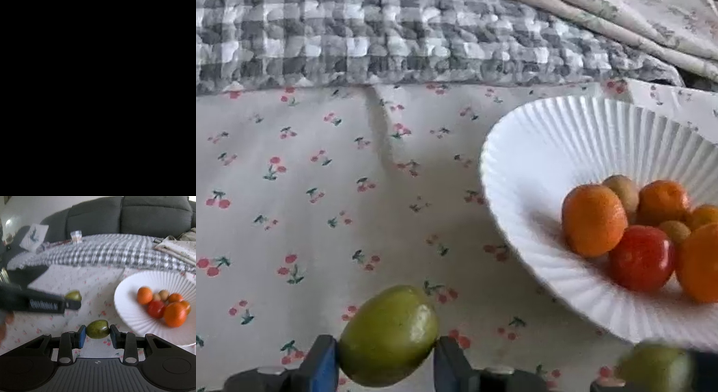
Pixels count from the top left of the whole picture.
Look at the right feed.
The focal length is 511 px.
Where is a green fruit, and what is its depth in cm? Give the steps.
Pixel: (389, 345)
Edge pixels: (349, 377), (427, 298)
Span in pixels = √((427 - 349)² + (377 - 298)²) = 111 px
Real span ≈ 3.2 cm
Distance = focal length · real span / span in pixels = 511 · 3.2 / 111 = 14.7 cm
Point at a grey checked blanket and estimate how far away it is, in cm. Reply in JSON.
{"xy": [256, 0], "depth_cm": 36.1}
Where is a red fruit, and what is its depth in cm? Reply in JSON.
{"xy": [640, 256], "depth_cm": 23.6}
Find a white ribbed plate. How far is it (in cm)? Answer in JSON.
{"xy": [565, 137], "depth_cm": 30.7}
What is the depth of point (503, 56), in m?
0.385
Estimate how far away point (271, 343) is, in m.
0.221
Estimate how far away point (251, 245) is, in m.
0.262
